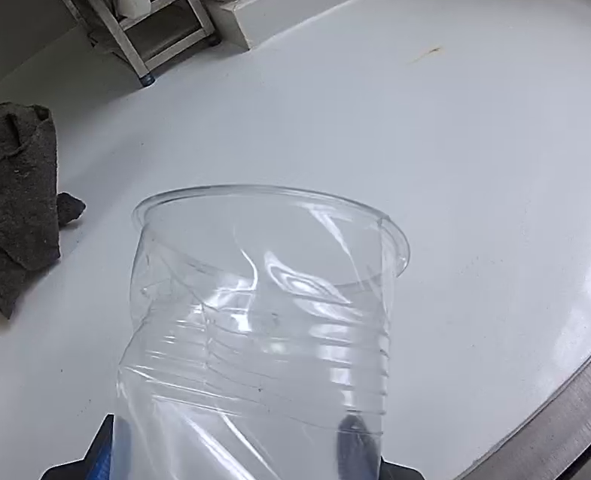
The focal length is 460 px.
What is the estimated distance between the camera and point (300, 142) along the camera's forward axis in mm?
262

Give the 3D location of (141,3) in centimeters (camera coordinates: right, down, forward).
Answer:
(-10.5, -18.1, 30.0)

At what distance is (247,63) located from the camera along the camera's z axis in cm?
34.5

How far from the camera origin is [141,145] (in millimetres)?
312

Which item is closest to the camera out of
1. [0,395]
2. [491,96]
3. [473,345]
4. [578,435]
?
[578,435]

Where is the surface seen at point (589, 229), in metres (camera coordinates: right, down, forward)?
(0.132, -0.010, 0.178)

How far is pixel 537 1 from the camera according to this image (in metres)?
0.318

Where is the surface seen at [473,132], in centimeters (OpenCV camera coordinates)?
(9.6, -6.0, 23.3)

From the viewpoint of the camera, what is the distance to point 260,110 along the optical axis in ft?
0.968

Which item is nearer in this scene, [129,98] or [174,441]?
[174,441]

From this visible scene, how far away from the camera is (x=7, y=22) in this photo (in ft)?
1.439

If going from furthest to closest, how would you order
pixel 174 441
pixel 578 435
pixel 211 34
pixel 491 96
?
1. pixel 211 34
2. pixel 491 96
3. pixel 578 435
4. pixel 174 441

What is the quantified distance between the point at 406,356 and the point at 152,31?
1.133 ft

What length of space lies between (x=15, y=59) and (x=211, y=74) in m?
0.313

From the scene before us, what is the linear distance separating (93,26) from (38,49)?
75 mm

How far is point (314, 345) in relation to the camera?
0.085 m

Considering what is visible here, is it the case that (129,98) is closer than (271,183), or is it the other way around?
(271,183)

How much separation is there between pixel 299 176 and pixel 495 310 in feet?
0.399

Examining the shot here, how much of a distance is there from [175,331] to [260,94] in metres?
0.245

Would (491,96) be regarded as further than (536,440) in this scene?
Yes

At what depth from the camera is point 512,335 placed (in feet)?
0.523

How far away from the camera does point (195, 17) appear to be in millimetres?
367

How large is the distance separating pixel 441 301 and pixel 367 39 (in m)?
0.228
